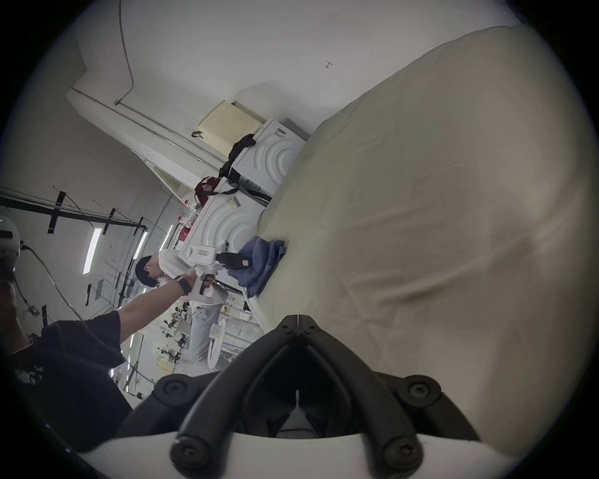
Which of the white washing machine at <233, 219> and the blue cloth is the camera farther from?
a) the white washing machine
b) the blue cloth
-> a)
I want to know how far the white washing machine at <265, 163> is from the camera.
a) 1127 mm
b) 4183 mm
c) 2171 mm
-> a)
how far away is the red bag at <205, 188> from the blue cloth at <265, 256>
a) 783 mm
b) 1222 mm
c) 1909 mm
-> a)
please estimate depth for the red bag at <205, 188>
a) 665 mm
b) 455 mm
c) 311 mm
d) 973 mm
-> d)
